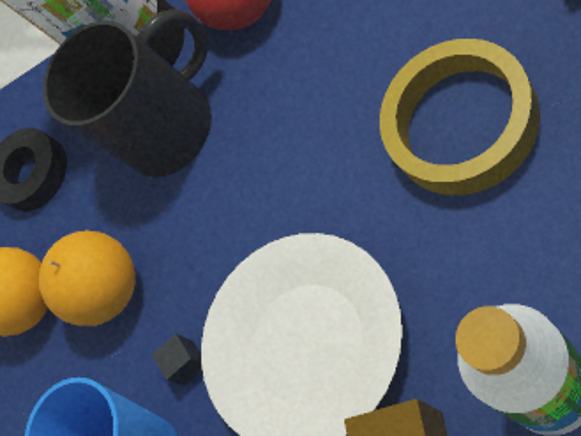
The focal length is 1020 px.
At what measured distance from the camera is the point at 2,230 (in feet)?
2.657

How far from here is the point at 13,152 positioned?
0.808 meters

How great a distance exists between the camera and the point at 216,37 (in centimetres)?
77.6

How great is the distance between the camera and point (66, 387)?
62.9 cm

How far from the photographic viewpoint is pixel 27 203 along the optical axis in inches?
31.12

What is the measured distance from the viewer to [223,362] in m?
0.665

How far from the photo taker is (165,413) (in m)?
0.687
